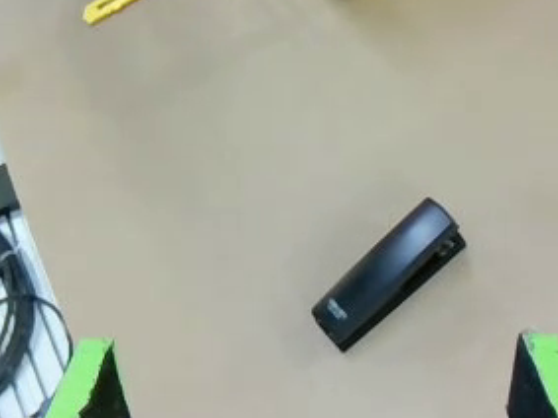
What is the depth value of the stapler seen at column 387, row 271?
approximately 18.1 inches
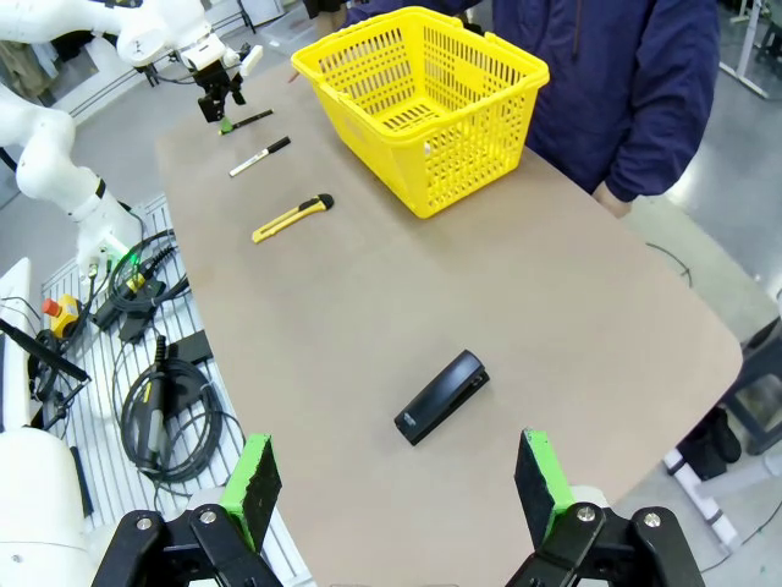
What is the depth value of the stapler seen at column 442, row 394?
approximately 18.1 inches
